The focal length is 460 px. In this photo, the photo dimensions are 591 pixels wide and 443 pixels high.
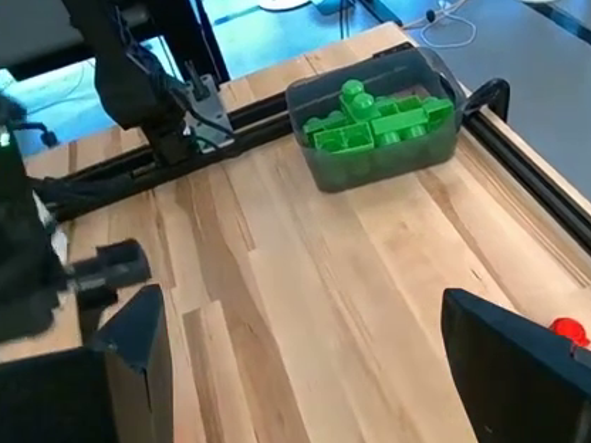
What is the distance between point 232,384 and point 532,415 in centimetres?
40.5

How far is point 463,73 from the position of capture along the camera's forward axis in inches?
78.91

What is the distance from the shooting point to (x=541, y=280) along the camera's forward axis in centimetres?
43.8

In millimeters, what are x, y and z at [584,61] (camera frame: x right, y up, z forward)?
(1215, 672, 1886)

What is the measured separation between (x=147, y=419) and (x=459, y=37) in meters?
2.441

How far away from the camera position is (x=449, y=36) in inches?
86.51

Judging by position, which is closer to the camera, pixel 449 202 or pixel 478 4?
pixel 449 202

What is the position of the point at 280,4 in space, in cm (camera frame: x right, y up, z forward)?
(-8.4, 125.4, 268.7)

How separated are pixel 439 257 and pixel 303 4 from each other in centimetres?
254.4

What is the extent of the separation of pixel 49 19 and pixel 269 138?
0.612 metres

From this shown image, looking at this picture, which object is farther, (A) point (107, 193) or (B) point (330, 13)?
(B) point (330, 13)

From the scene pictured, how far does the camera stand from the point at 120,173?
671 millimetres

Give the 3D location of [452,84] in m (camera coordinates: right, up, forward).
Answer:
(0.193, 0.168, 0.559)

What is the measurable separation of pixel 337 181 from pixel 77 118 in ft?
7.205

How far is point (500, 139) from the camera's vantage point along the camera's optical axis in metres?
0.548

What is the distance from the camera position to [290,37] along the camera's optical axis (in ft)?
8.080

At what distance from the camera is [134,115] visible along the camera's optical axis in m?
0.574

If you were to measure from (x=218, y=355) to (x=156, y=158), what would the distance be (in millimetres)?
311

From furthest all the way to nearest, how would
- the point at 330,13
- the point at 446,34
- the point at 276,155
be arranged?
1. the point at 330,13
2. the point at 446,34
3. the point at 276,155

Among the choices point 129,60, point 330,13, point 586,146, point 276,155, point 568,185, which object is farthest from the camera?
point 330,13

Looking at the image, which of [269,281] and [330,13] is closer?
[269,281]

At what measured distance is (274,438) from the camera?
402 mm

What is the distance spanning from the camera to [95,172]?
0.670 metres
